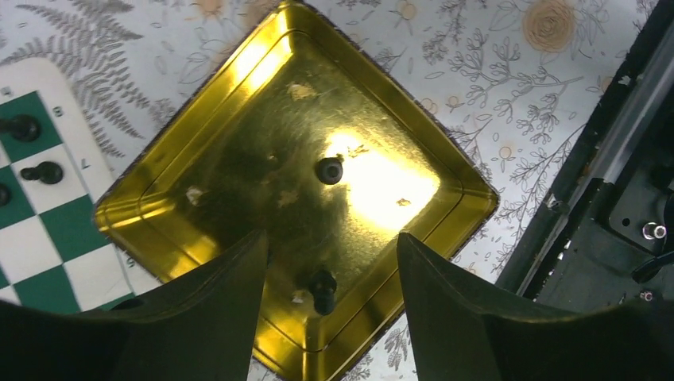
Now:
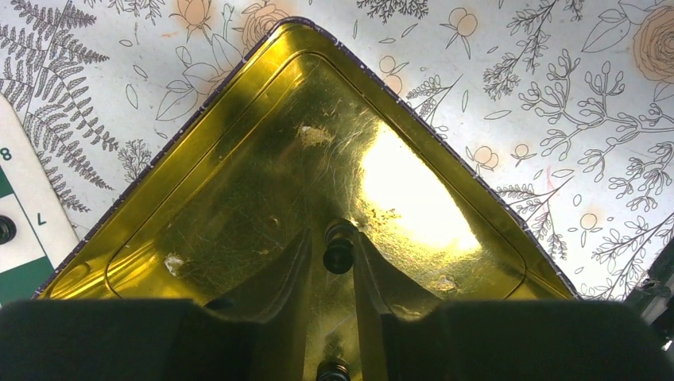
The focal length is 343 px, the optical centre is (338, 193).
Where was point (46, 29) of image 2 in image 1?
[93, 15]
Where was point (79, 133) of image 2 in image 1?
[118, 94]
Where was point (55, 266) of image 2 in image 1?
[96, 200]
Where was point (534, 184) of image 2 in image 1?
[464, 125]
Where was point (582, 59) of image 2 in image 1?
[489, 35]
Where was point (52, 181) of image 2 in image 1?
[94, 133]
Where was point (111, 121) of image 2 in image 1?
[144, 85]
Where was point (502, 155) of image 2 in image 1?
[440, 105]
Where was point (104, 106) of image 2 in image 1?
[138, 73]
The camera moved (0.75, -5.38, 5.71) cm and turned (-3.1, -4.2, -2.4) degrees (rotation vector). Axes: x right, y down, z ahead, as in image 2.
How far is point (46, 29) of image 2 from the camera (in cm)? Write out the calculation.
In image 1: (93, 15)
Lens distortion: small
Corrected for the turn = (93, 15) rotated by (3.1, 4.2, 2.4) degrees = (130, -10)
Disparity in x = 130 - 46 = 84 px
Pixels from centre = 130 - 338 = -208 px
Depth = (focal length × move right - pixels from centre × move ahead) / disparity = (343 × 0.75 - (-208) × 5.71) / 84 = (257.25 - (-1187.68)) / 84 = 1444.93 / 84 = 17.2 cm
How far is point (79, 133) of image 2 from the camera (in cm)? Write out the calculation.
In image 1: (118, 94)
Lens distortion: small
Corrected for the turn = (118, 94) rotated by (3.1, 4.2, 2.4) degrees = (153, 70)
Disparity in x = 153 - 79 = 74 px
Pixels from centre = 153 - 338 = -185 px
Depth = (focal length × move right - pixels from centre × move ahead) / disparity = (343 × 0.75 - (-185) × 5.71) / 74 = (257.25 - (-1056.35)) / 74 = 1313.6 / 74 = 17.8 cm
